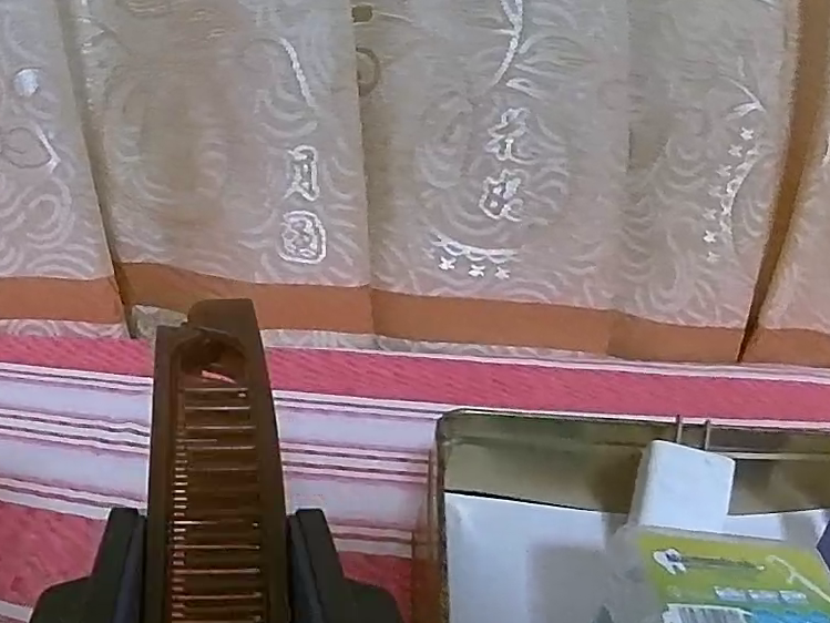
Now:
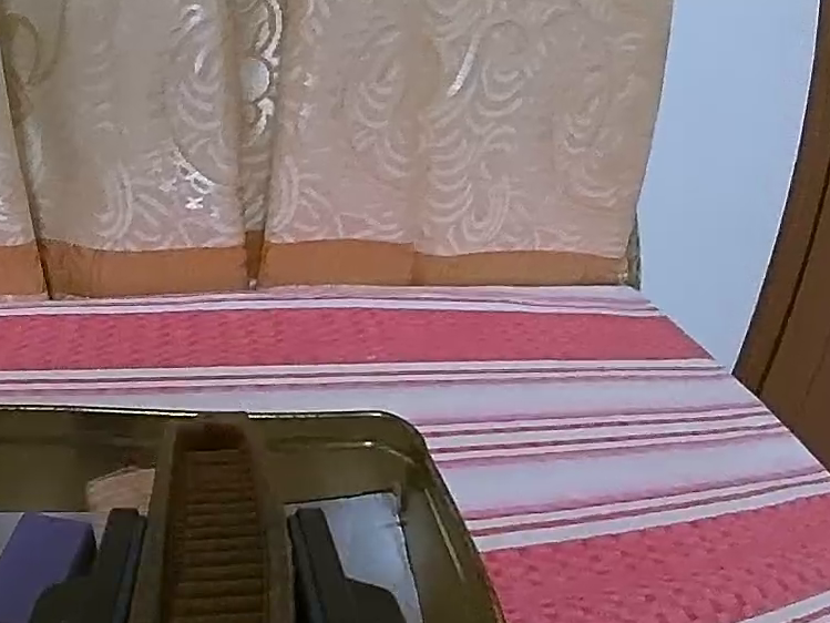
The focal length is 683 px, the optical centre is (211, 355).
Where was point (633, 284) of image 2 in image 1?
out of view
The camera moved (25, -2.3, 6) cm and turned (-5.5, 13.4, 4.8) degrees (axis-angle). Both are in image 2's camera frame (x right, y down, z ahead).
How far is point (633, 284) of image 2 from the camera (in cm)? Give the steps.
Match in image 1: out of view, so can't triangulate
Estimated depth ≈ 41.3 cm
